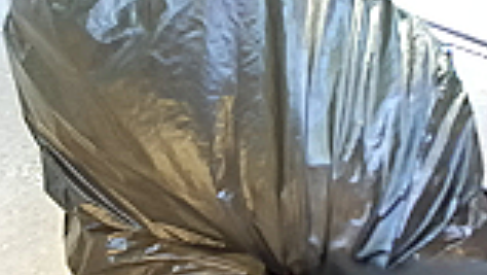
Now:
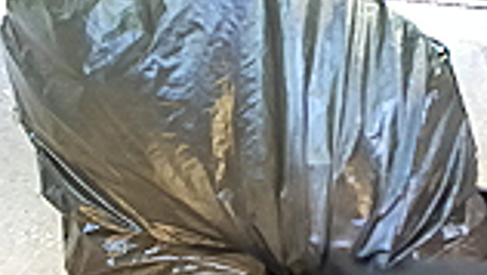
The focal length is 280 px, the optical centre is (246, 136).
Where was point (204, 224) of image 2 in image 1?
[205, 223]
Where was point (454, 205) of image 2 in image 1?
[457, 206]
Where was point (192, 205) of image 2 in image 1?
[194, 205]
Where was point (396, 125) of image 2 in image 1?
[399, 124]
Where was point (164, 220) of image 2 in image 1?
[166, 220]
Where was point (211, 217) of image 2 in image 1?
[211, 217]
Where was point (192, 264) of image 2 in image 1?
[192, 263]
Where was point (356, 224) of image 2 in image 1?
[355, 224]
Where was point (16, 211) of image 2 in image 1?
[22, 205]
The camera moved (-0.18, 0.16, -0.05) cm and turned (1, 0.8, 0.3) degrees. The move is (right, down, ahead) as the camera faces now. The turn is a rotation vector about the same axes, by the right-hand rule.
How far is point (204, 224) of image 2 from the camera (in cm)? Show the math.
Same point in image 1: (205, 223)
Lens distortion: small
Without the rotation = (205, 223) rotated by (-1, -0.8, -0.3) degrees = (201, 229)
Shift in y = 229 - 224 = 5 px, too small to triangulate
Depth by eye ≈ 13.7 cm
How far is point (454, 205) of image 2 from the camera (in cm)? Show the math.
Same point in image 1: (457, 206)
Lens distortion: small
Without the rotation = (457, 206) rotated by (-1, -0.8, -0.3) degrees = (452, 209)
Shift in y = 209 - 205 = 4 px, too small to triangulate
Depth by eye ≈ 15.1 cm
